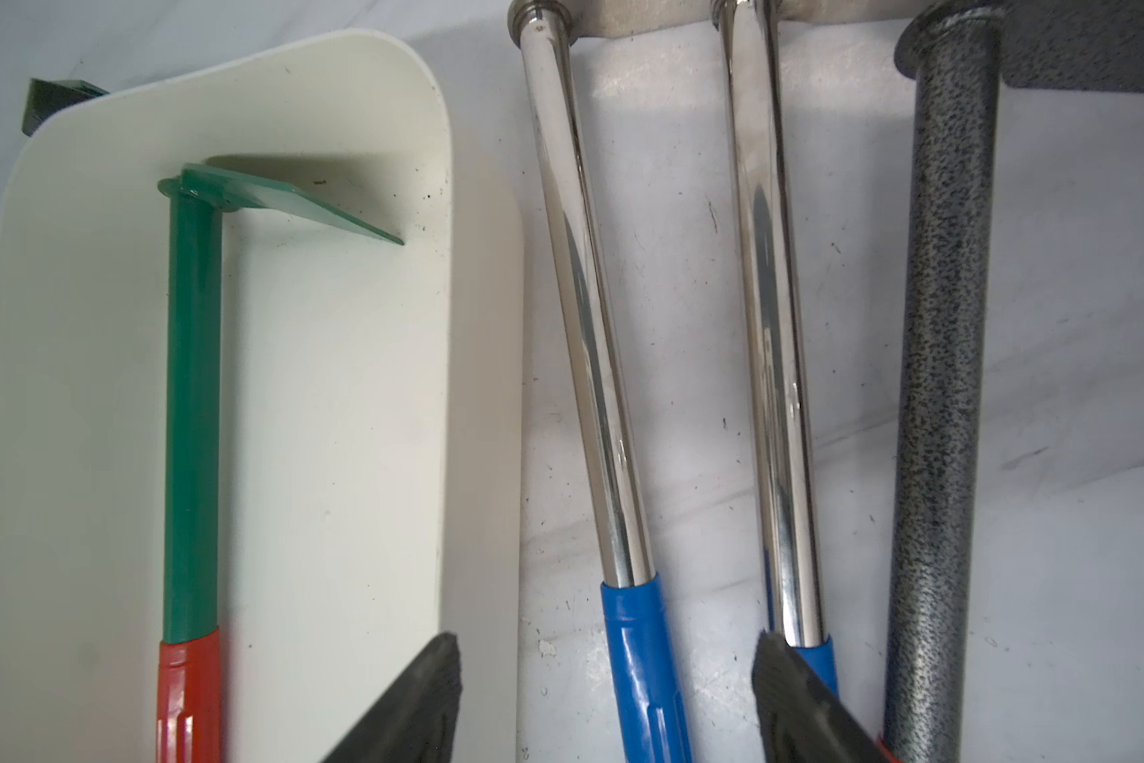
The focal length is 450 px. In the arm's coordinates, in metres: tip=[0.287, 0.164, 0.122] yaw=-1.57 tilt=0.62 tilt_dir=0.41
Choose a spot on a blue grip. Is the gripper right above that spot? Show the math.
Blue grip: pixel (650, 707)
Where the gripper would land: (680, 550)
Gap right in the image ≈ -0.010 m
Gap up in the image ≈ -0.053 m
Image right, in the arm's axes = (cos(yaw), sin(yaw)) = (cos(-1.57), sin(-1.57)) = (0.001, -1.000)
Image up, in the arm's axes = (-sin(yaw), cos(yaw)) = (1.000, 0.001)
Move = gap right × image right + gap up × image up = -0.010 × (0.001, -1.000) + (-0.053) × (1.000, 0.001) = (-0.053, 0.010) m
New position = tip + move = (0.287, 0.164) + (-0.053, 0.010) = (0.234, 0.174) m
Distance to move = √((-0.053)² + 0.010²) = 0.054 m
Lined up (within 0.02 m)? 0.054 ≥ 0.02, so no
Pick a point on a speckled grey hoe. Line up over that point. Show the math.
Speckled grey hoe: pixel (950, 42)
Where the gripper would land: (680, 550)
Gap right in the image ≈ 0.094 m
Gap up in the image ≈ 0.163 m
Image right, in the arm's axes = (cos(yaw), sin(yaw)) = (cos(-1.57), sin(-1.57)) = (0.001, -1.000)
Image up, in the arm's axes = (-sin(yaw), cos(yaw)) = (1.000, 0.001)
Move = gap right × image right + gap up × image up = 0.094 × (0.001, -1.000) + 0.163 × (1.000, 0.001) = (0.163, -0.094) m
New position = tip + move = (0.287, 0.164) + (0.163, -0.094) = (0.450, 0.070) m
Distance to move = √(0.163² + (-0.094)²) = 0.188 m
Lined up before moving (within 0.02 m)? 0.188 ≥ 0.02, so no
